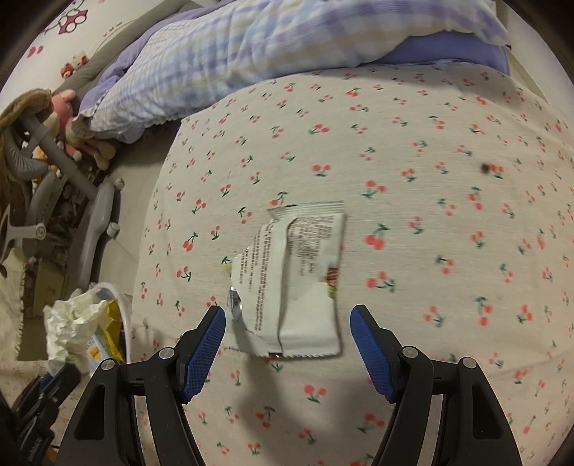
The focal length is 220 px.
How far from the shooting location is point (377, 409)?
10.1cm

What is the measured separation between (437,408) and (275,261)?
0.144m

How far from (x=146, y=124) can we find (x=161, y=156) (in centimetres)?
31.7

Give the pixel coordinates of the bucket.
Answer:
(124,315)

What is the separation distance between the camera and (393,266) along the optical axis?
124mm

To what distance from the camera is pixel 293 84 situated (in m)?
0.203

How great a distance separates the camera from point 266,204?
6.55 inches

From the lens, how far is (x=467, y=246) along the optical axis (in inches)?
4.31

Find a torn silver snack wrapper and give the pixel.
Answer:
(298, 280)

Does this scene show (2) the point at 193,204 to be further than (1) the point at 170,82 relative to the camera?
No

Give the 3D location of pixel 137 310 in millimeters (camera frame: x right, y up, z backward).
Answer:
(-169, -64, -199)

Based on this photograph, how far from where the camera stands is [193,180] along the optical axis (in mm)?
209

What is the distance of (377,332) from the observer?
0.279 ft

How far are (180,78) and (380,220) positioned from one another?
0.478 metres

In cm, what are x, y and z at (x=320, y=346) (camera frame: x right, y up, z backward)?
(1.9, -5.6, -12.2)

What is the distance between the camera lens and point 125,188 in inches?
35.19

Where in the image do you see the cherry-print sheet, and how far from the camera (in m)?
(431, 179), 0.129 m

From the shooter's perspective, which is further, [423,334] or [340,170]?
[340,170]

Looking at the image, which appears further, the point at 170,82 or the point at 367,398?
the point at 170,82

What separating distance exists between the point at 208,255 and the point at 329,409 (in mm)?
143
